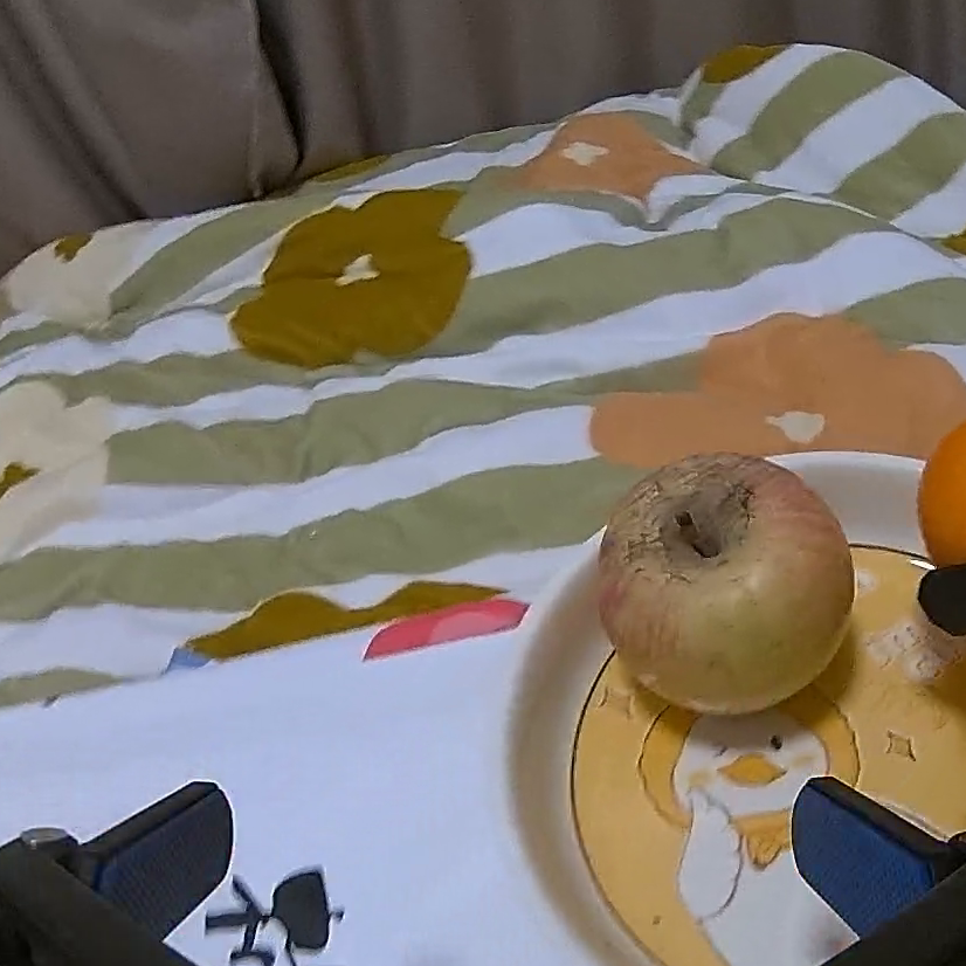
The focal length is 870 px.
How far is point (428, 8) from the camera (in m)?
0.973
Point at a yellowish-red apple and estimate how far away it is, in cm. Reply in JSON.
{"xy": [725, 585], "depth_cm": 21.4}
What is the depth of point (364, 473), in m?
0.668
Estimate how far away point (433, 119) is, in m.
1.096
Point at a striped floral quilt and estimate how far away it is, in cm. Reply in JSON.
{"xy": [405, 340], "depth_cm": 75.8}
